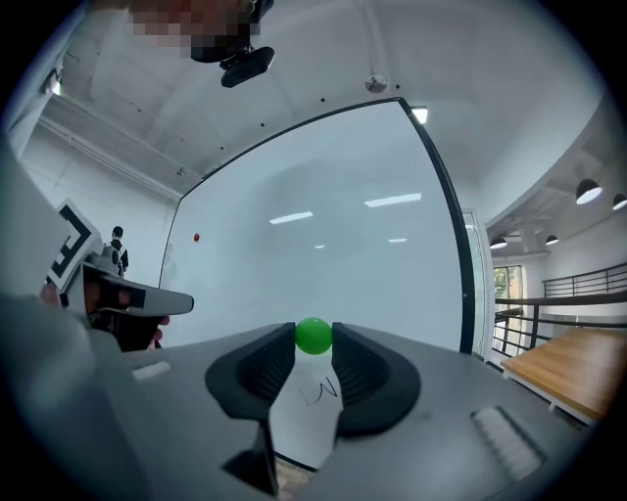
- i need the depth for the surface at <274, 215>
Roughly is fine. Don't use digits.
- twelve inches
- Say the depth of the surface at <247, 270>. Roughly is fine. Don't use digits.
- twelve inches
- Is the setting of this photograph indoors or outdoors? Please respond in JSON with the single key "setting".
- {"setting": "indoors"}
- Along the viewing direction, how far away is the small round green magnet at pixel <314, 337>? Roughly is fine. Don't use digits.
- four inches
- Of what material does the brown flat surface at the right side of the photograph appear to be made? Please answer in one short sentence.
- It appears to be made of wood.
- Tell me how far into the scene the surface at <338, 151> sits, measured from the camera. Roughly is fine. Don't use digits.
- eleven inches
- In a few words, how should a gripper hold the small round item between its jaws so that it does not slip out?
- Centred, with gentle, even pressure
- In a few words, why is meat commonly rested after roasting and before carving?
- To retain its juices
